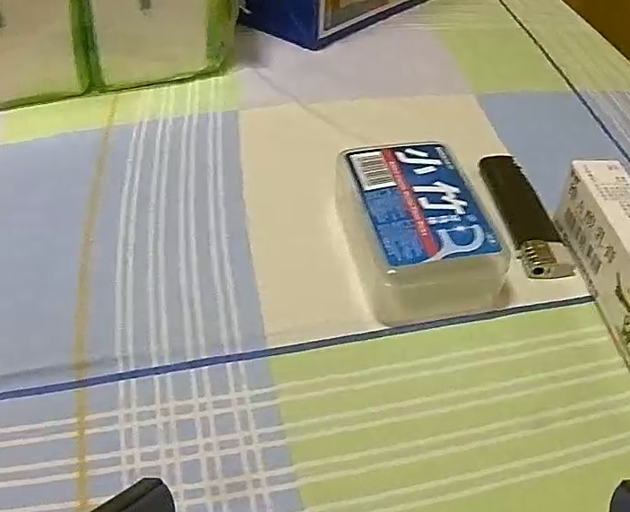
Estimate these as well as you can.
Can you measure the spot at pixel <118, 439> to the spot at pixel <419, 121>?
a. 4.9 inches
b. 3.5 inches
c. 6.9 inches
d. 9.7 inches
d. 9.7 inches
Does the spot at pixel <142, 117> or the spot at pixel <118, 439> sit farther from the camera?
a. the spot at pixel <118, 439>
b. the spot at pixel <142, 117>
b. the spot at pixel <142, 117>
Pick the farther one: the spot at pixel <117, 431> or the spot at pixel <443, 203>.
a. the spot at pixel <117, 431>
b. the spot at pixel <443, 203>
b. the spot at pixel <443, 203>
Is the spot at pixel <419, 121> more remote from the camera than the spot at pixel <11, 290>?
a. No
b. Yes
b. Yes
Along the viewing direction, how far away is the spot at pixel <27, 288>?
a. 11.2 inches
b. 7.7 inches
a. 11.2 inches
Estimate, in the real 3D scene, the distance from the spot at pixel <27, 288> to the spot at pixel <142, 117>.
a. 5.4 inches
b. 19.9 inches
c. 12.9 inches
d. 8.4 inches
a. 5.4 inches
